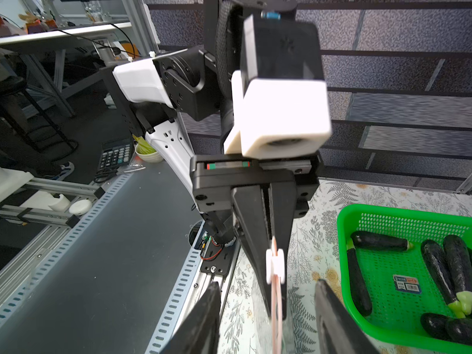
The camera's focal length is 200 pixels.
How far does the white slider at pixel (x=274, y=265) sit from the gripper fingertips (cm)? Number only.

3.0

